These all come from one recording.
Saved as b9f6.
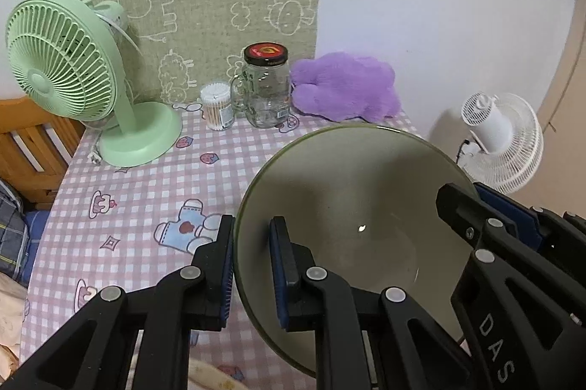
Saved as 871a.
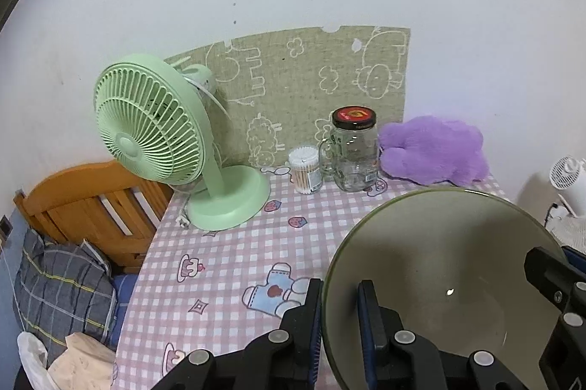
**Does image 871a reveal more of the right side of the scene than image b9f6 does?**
no

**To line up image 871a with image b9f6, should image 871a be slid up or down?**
up

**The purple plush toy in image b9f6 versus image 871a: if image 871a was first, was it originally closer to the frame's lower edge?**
yes

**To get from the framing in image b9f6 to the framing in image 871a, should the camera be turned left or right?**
left

